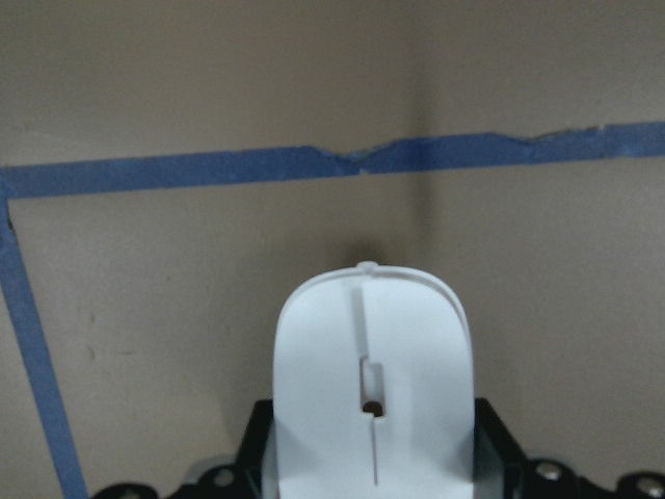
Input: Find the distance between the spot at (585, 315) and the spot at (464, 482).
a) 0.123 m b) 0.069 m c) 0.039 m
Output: b) 0.069 m
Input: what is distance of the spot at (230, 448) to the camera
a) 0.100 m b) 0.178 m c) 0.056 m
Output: b) 0.178 m
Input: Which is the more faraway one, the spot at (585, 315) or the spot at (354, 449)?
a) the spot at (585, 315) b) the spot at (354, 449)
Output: a) the spot at (585, 315)
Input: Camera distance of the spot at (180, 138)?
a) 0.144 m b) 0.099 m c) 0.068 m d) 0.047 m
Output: a) 0.144 m
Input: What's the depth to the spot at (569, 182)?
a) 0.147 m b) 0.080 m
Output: a) 0.147 m
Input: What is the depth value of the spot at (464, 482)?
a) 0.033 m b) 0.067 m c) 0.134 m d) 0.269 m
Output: c) 0.134 m
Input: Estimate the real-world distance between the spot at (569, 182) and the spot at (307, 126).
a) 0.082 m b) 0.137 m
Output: a) 0.082 m
